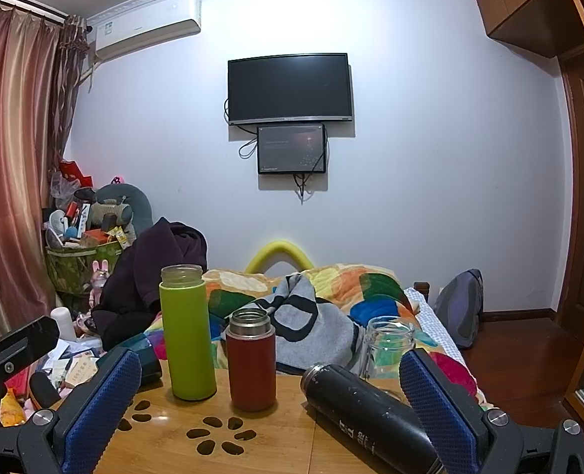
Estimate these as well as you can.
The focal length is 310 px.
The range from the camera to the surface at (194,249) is 1170 millimetres.
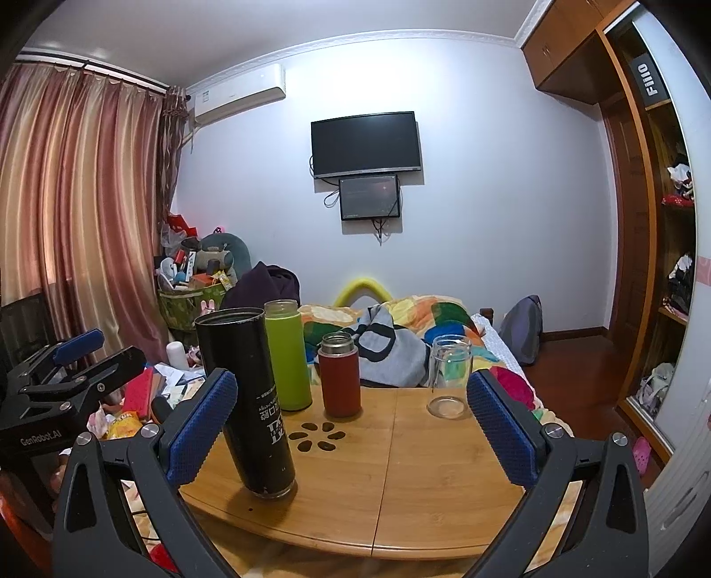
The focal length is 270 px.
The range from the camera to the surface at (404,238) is 1816 millimetres.
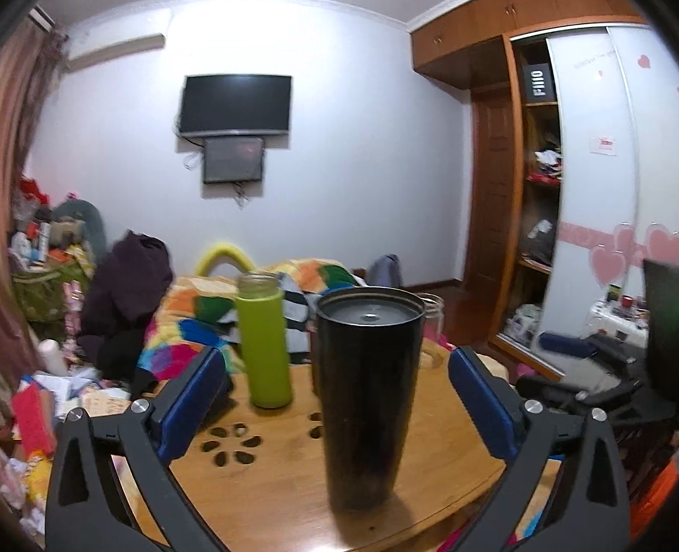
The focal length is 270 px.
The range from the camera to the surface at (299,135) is 1650 millimetres.
